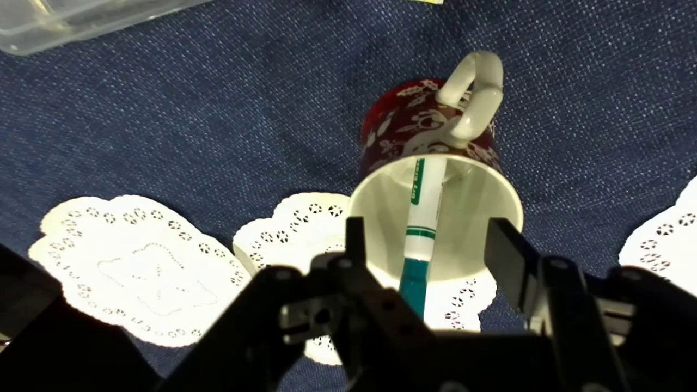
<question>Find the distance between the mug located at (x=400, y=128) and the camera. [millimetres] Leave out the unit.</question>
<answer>211</answer>
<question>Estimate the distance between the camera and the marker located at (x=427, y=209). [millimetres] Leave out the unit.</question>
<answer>224</answer>
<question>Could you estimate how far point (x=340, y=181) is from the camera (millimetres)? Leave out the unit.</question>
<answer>308</answer>
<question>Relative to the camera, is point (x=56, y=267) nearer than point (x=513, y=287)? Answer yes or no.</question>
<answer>No.</answer>
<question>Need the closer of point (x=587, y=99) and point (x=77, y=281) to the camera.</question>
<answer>point (x=587, y=99)</answer>
